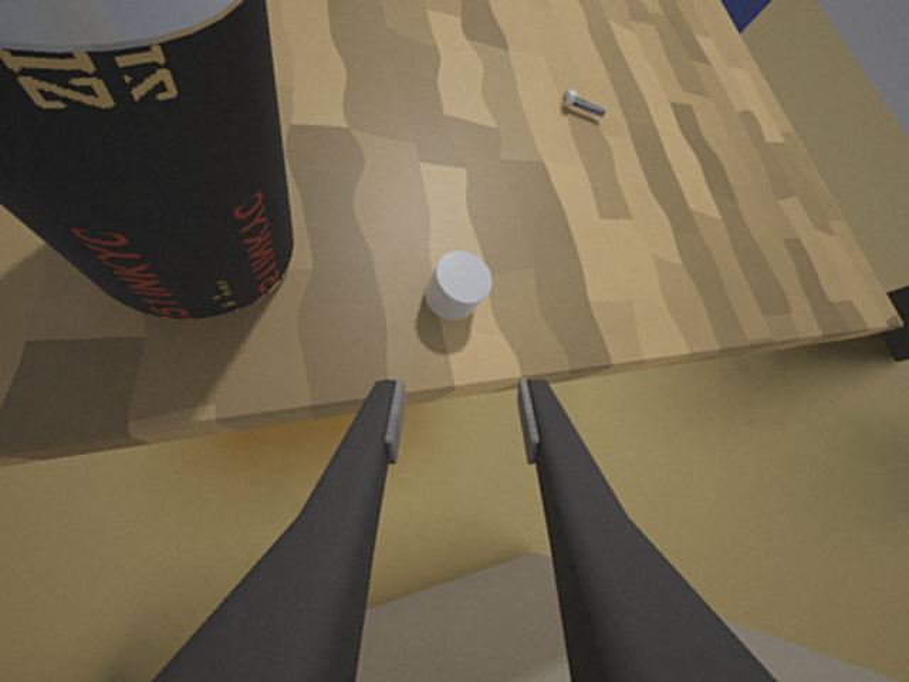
Prompt: how far is the hand from the can at (148,147) at the finger tips
A) 0.3 inches
B) 1.6 inches
C) 3.4 inches
D) 0.7 inches
Response: C) 3.4 inches

Prompt: Distance, please: fingertips to the bolt.
A) 10.2 inches
B) 3.5 inches
C) 6.0 inches
Response: A) 10.2 inches

Prompt: How far must the jaws travel forward to reach the level of the cylinder at (458,284)?
A) 2.8 inches
B) 4.8 inches
Response: A) 2.8 inches

